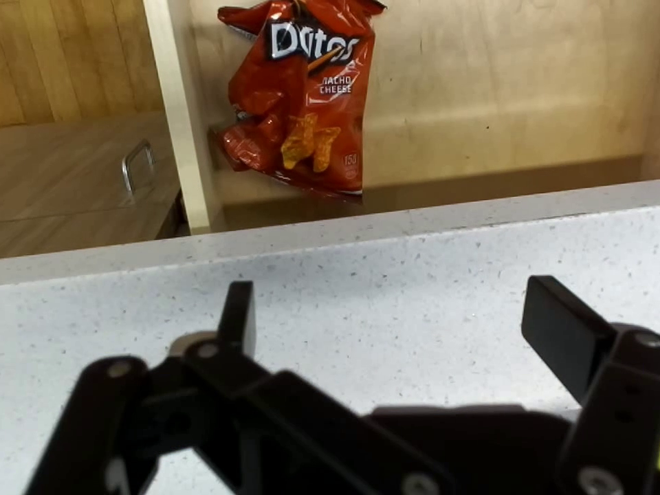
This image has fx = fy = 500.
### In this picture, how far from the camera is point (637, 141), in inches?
16.5 in

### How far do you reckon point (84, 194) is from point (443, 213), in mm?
361 mm

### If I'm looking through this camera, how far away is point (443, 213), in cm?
27.8 cm

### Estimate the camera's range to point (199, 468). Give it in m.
0.301 m

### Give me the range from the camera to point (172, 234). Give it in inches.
15.6 in

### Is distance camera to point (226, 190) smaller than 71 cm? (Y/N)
Y

